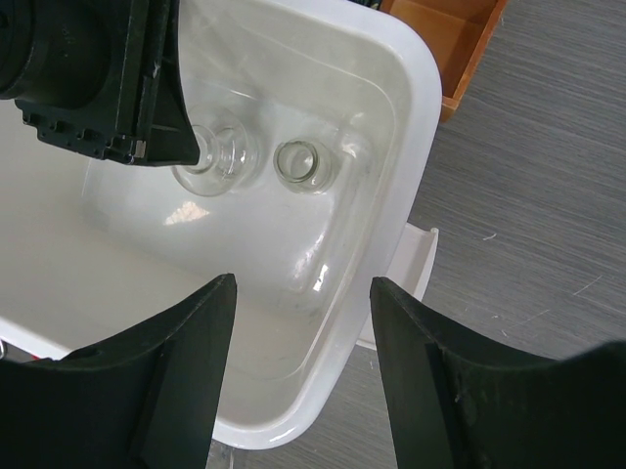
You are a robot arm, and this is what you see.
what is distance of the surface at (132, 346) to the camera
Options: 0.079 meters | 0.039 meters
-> 0.079 meters
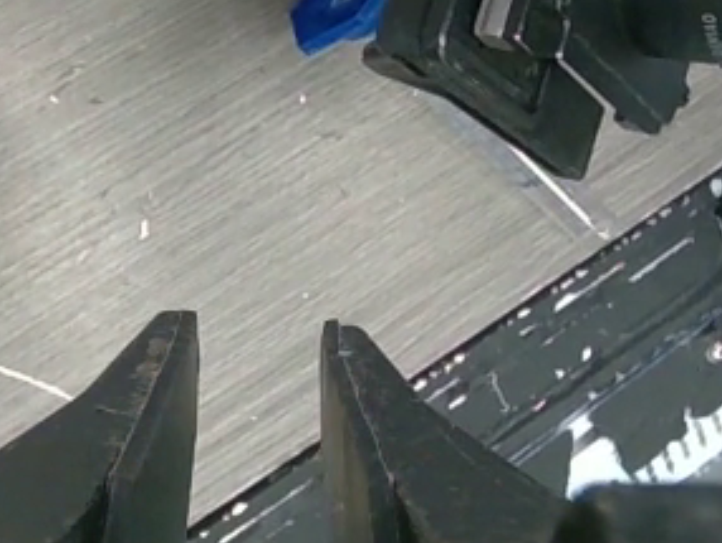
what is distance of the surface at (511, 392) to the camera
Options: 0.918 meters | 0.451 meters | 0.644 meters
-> 0.451 meters
